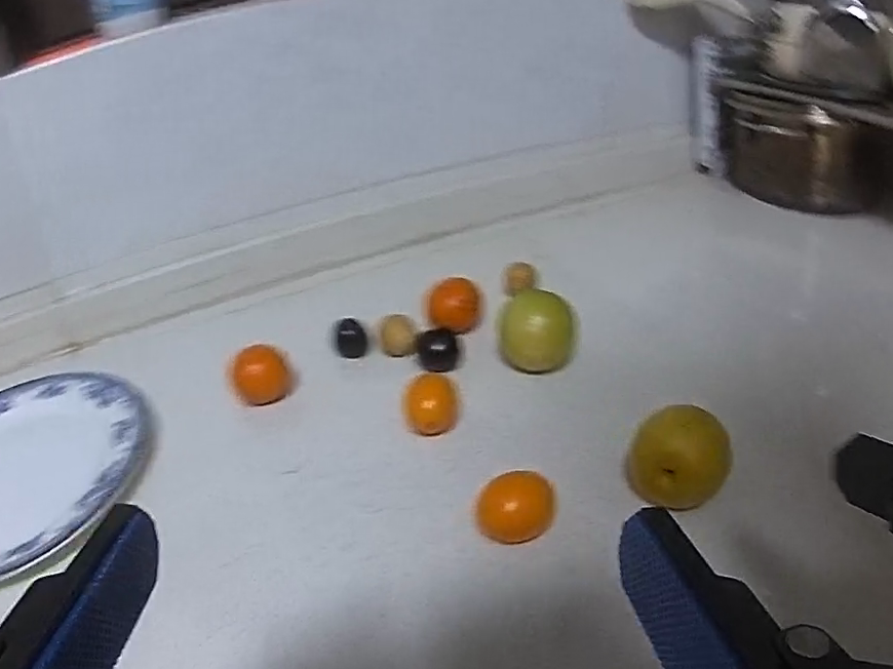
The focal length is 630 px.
> For which would a laser rangefinder at the camera measure a longer light flight time: the yellow fruit located at (677, 465) or the green fruit located at (535, 321)?
The green fruit.
> Should I tell a person facing the camera to turn to their right from the yellow fruit located at (677, 465) to find the green fruit located at (535, 321)?
Yes.
> Suppose the green fruit located at (535, 321) and the yellow fruit located at (677, 465) trade spots. Would the green fruit located at (535, 321) then be the one farther left in the image?
No.
> If the photo were mistakenly rotated 180 degrees and then flipped left-to-right, which side of centre would the patterned plate located at (22, 469) be on, right or left?
Left.
> To keep the patterned plate located at (22, 469) in view, which half of the photo should you cover, the right or left?
Right.
> Pulled directly away from the camera, would the yellow fruit located at (677, 465) lead the way ahead of the green fruit located at (535, 321)?
No.
